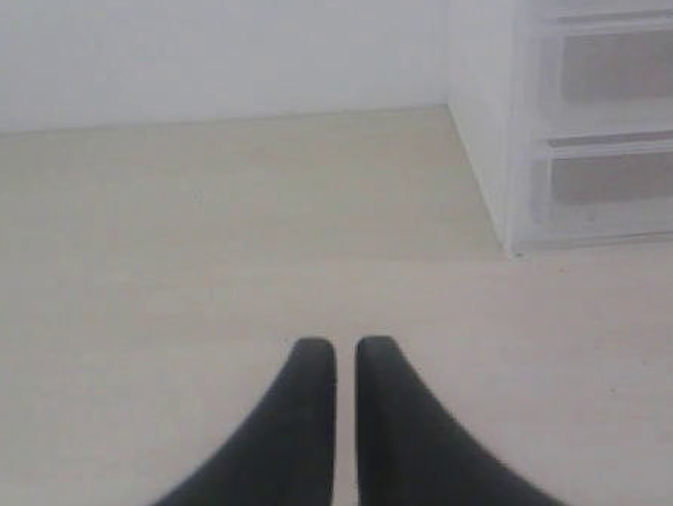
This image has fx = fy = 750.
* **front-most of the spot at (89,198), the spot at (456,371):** spot at (456,371)
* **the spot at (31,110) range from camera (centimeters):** 67.8
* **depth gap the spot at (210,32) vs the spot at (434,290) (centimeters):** 18.9
